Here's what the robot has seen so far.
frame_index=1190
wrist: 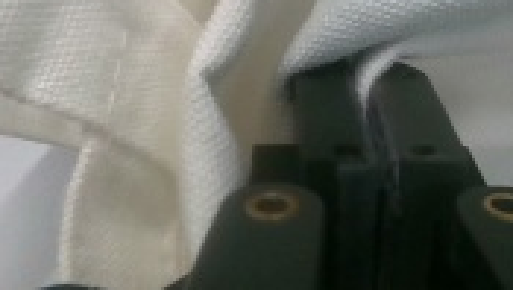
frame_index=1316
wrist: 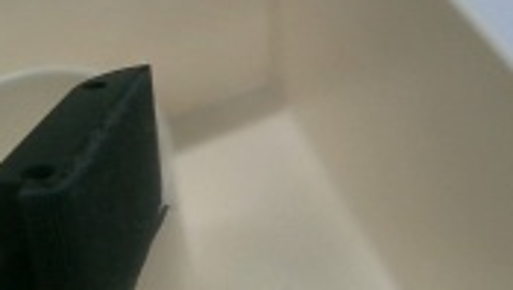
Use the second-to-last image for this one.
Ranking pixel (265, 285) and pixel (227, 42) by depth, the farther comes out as pixel (227, 42).
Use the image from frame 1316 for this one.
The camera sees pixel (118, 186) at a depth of 95 mm.
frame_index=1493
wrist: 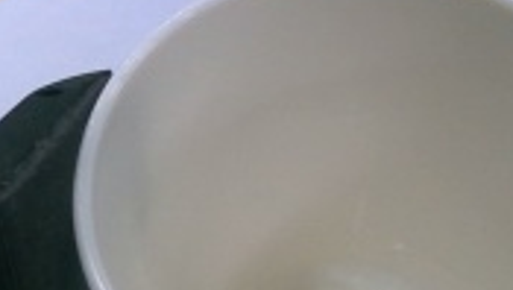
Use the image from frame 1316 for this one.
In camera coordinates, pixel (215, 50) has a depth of 293 mm.
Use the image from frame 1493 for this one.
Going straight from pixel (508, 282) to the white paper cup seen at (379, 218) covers 36 mm.
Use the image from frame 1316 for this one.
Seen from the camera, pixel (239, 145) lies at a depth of 303 mm.
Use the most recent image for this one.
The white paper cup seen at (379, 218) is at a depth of 147 mm.
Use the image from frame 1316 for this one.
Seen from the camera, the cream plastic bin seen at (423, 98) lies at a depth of 194 mm.
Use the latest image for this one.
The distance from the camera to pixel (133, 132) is 100 mm.
